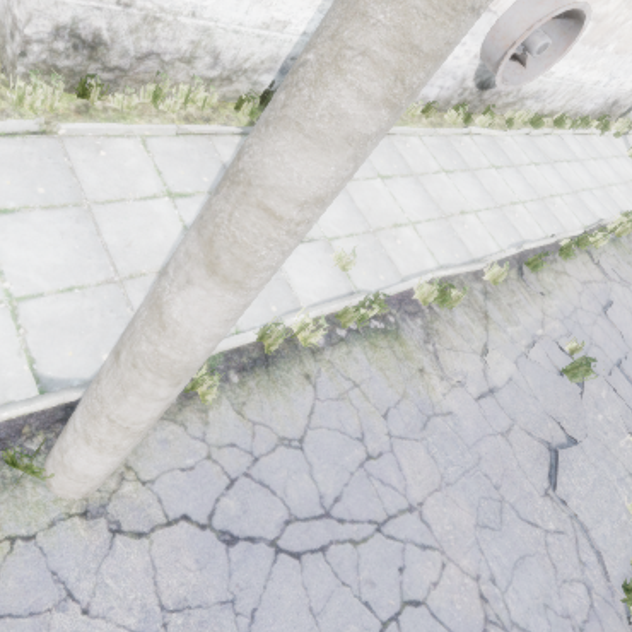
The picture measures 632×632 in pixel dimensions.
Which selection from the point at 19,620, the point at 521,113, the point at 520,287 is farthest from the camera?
the point at 521,113

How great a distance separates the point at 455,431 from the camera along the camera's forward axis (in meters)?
7.14

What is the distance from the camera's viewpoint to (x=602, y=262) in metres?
12.0

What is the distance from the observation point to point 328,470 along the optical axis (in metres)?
5.95

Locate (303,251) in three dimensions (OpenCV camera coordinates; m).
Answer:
(-0.16, -0.89, 7.23)

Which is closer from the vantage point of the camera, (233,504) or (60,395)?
(60,395)

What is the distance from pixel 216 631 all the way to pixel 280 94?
14.4ft

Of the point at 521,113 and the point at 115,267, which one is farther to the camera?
the point at 521,113

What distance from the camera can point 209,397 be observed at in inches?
214

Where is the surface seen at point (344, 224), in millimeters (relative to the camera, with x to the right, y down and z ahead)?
(429, -1405, 8047)

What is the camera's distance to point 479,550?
6.43m

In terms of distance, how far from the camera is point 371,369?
6.92 meters

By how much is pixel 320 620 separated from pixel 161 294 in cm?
377

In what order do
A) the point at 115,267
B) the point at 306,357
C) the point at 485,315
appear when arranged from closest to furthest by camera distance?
the point at 115,267
the point at 306,357
the point at 485,315

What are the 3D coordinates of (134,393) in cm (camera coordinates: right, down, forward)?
(-101, 40, 323)

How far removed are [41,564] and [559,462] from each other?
6.22m

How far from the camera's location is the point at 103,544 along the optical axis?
15.2ft

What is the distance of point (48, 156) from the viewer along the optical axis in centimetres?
600

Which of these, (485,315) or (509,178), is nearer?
(485,315)

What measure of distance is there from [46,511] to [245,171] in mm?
3663

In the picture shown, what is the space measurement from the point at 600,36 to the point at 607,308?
6985 millimetres

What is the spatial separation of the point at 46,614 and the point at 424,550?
350 centimetres

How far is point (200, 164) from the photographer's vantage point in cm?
714
